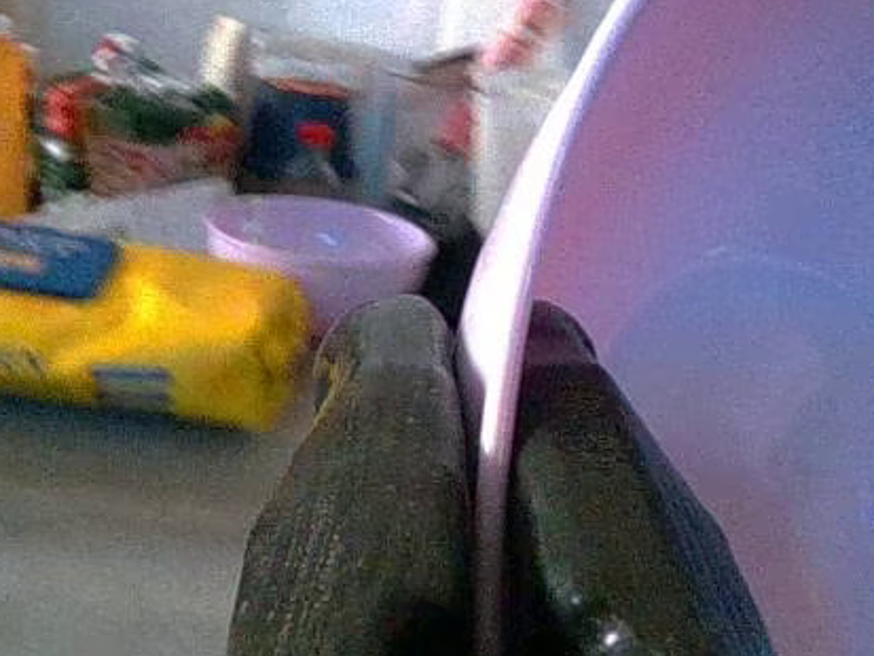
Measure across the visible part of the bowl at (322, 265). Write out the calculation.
Physical size ≈ 12.5 cm
Opposite edges: (207, 240), (418, 287)
Apparent size = √((418 - 207)² + (287 - 240)²) = 216 px
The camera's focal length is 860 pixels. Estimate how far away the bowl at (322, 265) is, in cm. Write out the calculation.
Depth = focal length × physical size / apparent size = 860 × 12.5 / 216 = 49.8 cm
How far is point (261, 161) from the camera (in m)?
0.595
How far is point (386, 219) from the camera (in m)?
0.558
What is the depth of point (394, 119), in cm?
62.0
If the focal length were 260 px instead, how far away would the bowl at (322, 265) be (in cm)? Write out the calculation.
Depth = focal length × physical size / apparent size = 260 × 12.5 / 216 = 15.0 cm
